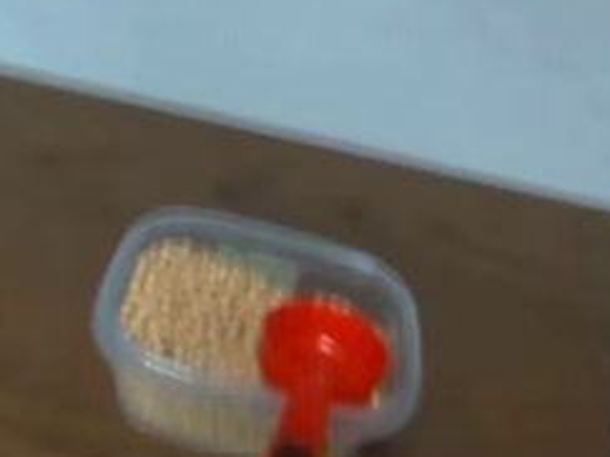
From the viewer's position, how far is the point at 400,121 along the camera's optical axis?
654 millimetres

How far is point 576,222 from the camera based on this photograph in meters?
0.671

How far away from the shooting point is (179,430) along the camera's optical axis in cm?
40.9

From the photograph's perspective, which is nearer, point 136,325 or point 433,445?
point 136,325

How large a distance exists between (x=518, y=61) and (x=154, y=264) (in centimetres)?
33.8

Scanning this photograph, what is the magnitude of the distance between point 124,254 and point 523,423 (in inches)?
9.89

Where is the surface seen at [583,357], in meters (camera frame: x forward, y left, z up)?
(0.552, -0.174, -0.081)

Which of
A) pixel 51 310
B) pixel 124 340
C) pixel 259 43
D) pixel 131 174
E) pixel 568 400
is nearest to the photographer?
pixel 124 340

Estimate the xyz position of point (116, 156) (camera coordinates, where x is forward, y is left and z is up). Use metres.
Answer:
(0.586, 0.139, 0.053)

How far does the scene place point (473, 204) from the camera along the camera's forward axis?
0.654 m

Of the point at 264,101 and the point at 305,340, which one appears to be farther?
the point at 264,101

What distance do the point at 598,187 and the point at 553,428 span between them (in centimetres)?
25.6

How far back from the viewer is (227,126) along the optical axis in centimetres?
65.3

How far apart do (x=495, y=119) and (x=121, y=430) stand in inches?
15.15

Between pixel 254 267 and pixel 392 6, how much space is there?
0.246m

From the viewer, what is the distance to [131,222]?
21.19 inches

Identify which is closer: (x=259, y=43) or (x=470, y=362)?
(x=470, y=362)

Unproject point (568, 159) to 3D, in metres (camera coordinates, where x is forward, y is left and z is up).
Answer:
(0.671, -0.204, 0.056)

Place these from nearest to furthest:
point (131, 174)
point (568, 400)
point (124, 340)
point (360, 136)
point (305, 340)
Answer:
point (124, 340) < point (305, 340) < point (568, 400) < point (131, 174) < point (360, 136)

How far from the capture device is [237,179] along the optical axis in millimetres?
604

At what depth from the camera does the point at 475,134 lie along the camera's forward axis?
66.0cm

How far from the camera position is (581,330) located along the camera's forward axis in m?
0.574

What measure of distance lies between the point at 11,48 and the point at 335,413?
0.417 meters
